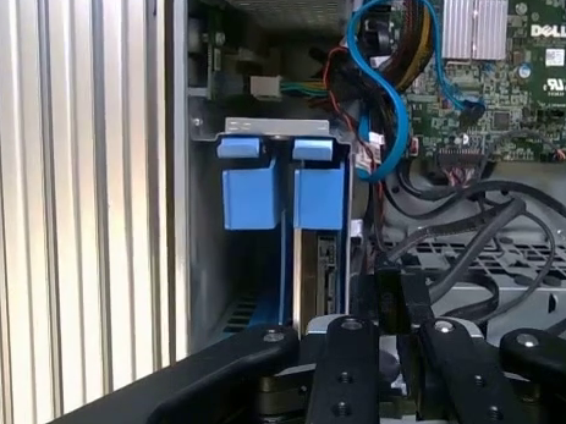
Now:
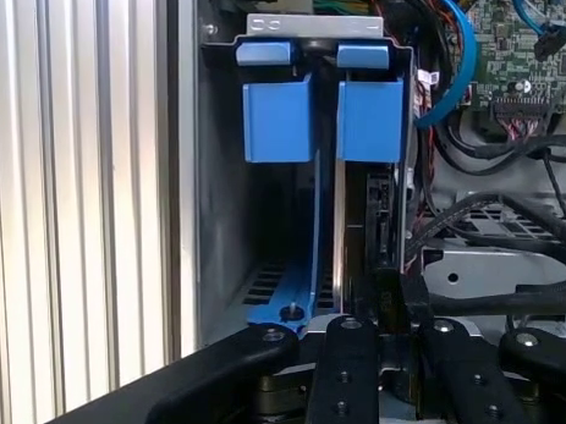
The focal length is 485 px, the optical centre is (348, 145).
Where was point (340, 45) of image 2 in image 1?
[296, 140]
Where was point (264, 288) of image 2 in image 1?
[242, 317]
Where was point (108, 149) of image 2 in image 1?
[103, 191]
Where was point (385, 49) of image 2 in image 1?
[330, 145]
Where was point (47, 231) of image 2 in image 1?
[48, 263]
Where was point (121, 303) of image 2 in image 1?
[115, 326]
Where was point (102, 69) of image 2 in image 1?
[98, 121]
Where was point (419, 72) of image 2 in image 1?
[371, 134]
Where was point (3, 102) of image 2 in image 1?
[8, 149]
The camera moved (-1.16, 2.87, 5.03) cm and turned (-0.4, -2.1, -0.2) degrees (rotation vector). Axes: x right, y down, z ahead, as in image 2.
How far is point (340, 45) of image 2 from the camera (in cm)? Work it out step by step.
In image 1: (296, 140)
Lens distortion: small
Corrected for the turn = (296, 140) rotated by (0.4, 2.1, 0.2) degrees = (314, 136)
Shift in y = 136 − 45 = 91 px
Pixels from centre = 136 − 145 = -9 px
Depth = (focal length × move down − pixels from centre × move ahead) ÷ shift = (485 × 2.87 − (-9) × 5.03) ÷ 91 = (1391.95 − (-45.27)) ÷ 91 = 1437.22 ÷ 91 = 15.8 cm
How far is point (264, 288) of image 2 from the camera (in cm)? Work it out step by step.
In image 1: (242, 317)
Lens distortion: small
Corrected for the turn = (242, 317) rotated by (0.4, 2.1, 0.2) degrees = (260, 312)
Shift in y = 312 − 288 = 24 px
Pixels from centre = 312 − 145 = 167 px
Depth = (focal length × move down − pixels from centre × move ahead) ÷ shift = (485 × 2.87 − 167 × 5.03) ÷ 24 = (1391.95 − 840.01) ÷ 24 = 551.94 ÷ 24 = 23.0 cm
